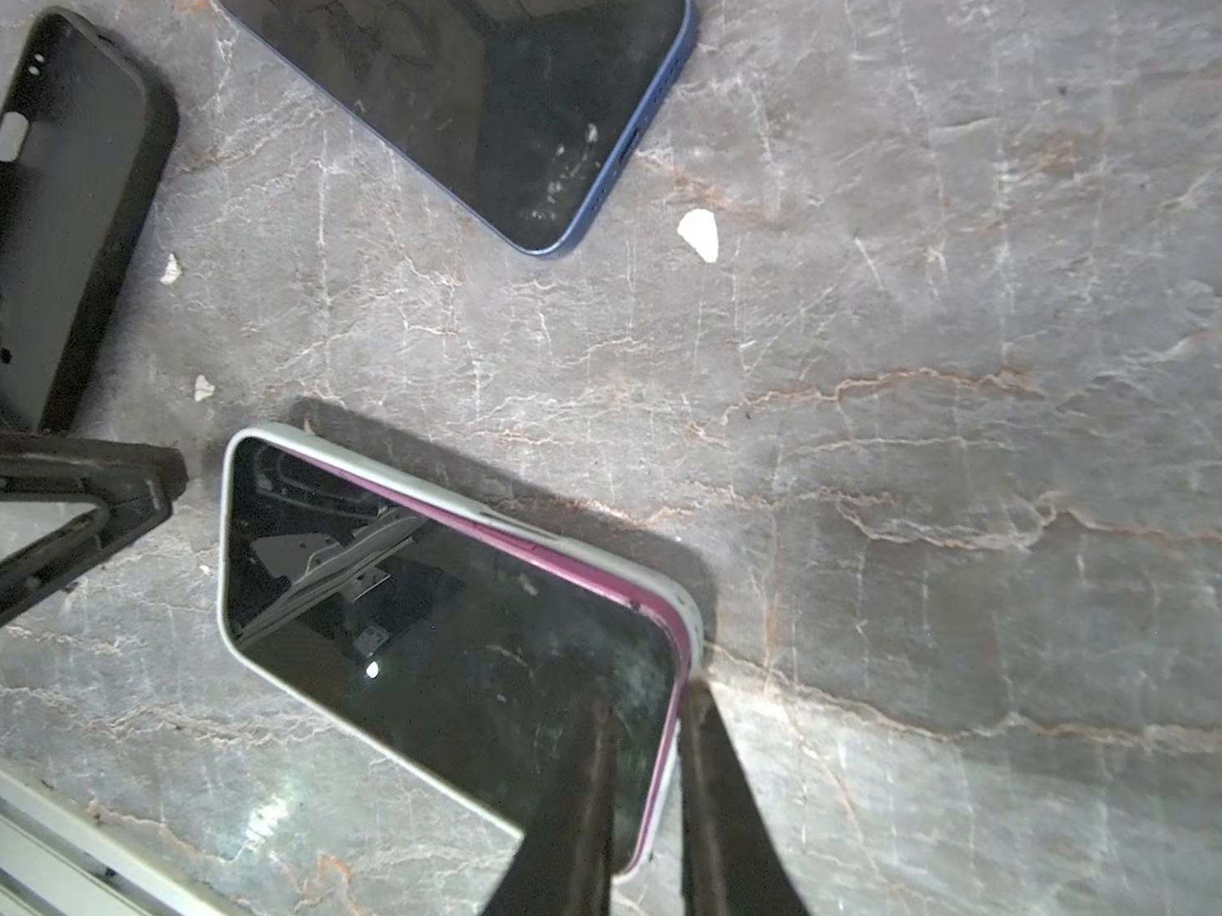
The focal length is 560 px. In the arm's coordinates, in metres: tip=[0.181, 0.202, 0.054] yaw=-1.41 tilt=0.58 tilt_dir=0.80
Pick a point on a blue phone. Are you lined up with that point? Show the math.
Blue phone: pixel (465, 72)
Where the gripper would land: (695, 634)
Gap right in the picture ≈ -0.062 m
Gap up in the picture ≈ 0.132 m
Picture right, in the arm's axes = (cos(yaw), sin(yaw)) = (cos(-1.41), sin(-1.41)) = (0.160, -0.987)
Picture up, in the arm's axes = (-sin(yaw), cos(yaw)) = (0.987, 0.160)
Move = gap right × picture right + gap up × picture up = -0.062 × (0.160, -0.987) + 0.132 × (0.987, 0.160) = (0.120, 0.082) m
New position = tip + move = (0.181, 0.202) + (0.120, 0.082) = (0.301, 0.284) m
Distance to move = √(0.120² + 0.082²) = 0.145 m
Lined up (within 0.02 m)? 0.145 ≥ 0.02, so no
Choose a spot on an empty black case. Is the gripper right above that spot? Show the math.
Empty black case: pixel (47, 209)
Where the gripper would land: (695, 634)
Gap right in the picture ≈ -0.256 m
Gap up in the picture ≈ 0.119 m
Picture right, in the arm's axes = (cos(yaw), sin(yaw)) = (cos(-1.41), sin(-1.41)) = (0.160, -0.987)
Picture up, in the arm's axes = (-sin(yaw), cos(yaw)) = (0.987, 0.160)
Move = gap right × picture right + gap up × picture up = -0.256 × (0.160, -0.987) + 0.119 × (0.987, 0.160) = (0.076, 0.272) m
New position = tip + move = (0.181, 0.202) + (0.076, 0.272) = (0.257, 0.474) m
Distance to move = √(0.076² + 0.272²) = 0.282 m
Lined up (within 0.02 m)? 0.282 ≥ 0.02, so no
